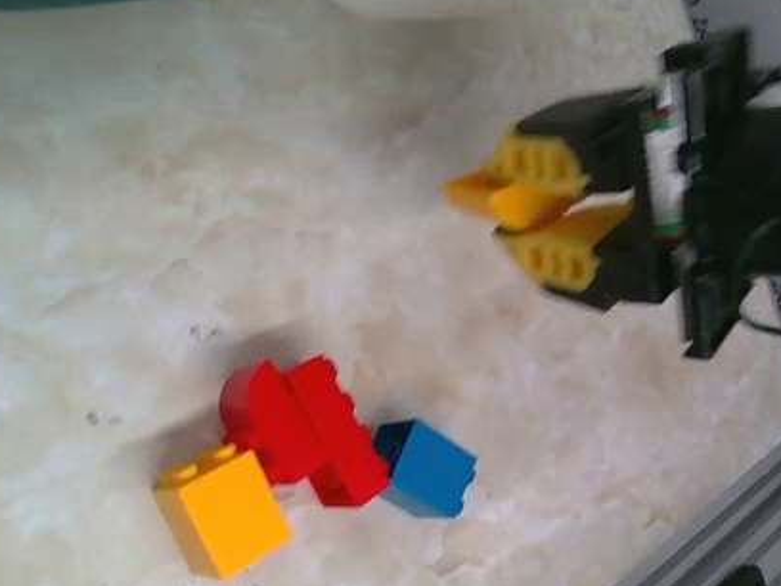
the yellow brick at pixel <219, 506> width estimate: 0.039 metres
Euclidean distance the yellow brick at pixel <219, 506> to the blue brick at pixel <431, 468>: 0.096 metres
